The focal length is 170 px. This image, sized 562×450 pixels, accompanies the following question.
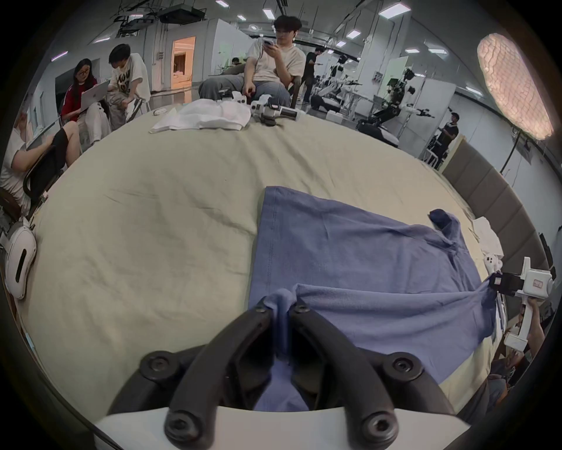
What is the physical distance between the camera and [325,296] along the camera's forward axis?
15.5 cm

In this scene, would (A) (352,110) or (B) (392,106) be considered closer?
(B) (392,106)

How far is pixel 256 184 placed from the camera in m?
0.277

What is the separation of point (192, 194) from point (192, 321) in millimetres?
186

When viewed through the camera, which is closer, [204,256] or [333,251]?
[204,256]

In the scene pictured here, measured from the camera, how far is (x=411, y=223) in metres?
0.306

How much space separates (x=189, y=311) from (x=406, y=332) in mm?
245

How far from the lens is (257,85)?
0.861 meters

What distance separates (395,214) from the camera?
31.1cm

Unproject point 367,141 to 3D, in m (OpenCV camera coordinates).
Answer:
(0.410, -0.400, 0.657)

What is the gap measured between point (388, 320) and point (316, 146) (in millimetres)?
456

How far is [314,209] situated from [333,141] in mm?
391

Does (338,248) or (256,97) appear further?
(256,97)

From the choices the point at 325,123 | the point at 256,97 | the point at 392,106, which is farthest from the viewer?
the point at 392,106

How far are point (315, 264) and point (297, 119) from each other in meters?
0.658

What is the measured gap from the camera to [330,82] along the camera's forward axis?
2.712 metres

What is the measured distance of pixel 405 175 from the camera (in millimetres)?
497

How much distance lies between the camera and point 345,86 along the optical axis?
2.664m

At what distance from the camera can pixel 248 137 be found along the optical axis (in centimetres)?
40.3

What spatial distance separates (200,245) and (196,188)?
0.112 metres

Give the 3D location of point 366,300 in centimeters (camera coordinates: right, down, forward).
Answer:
(9.1, 8.0, 15.2)

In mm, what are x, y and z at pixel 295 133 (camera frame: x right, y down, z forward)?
(47, -302, 490)

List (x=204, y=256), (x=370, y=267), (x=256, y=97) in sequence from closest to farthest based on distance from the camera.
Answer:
(x=204, y=256) → (x=370, y=267) → (x=256, y=97)
